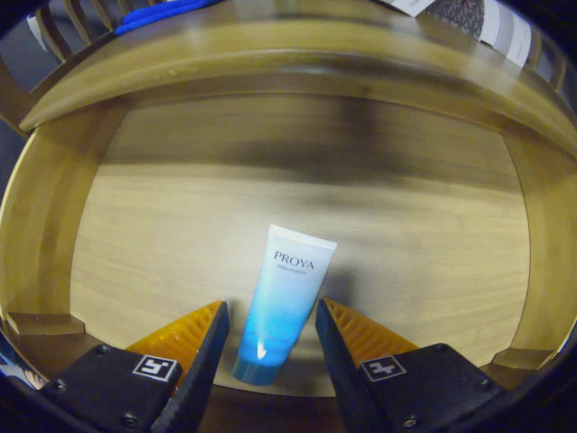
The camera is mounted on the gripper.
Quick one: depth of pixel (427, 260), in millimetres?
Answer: About 170 millimetres from the camera.
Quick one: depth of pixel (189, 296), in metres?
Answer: It's 0.173 metres away.
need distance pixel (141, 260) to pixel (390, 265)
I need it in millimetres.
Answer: Straight line: 214 millimetres.
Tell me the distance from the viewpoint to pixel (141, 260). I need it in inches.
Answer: Close to 7.2 inches.
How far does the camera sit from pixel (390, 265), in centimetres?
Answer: The camera is 17.2 centimetres from pixel (390, 265).
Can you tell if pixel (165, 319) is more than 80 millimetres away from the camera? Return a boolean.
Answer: true
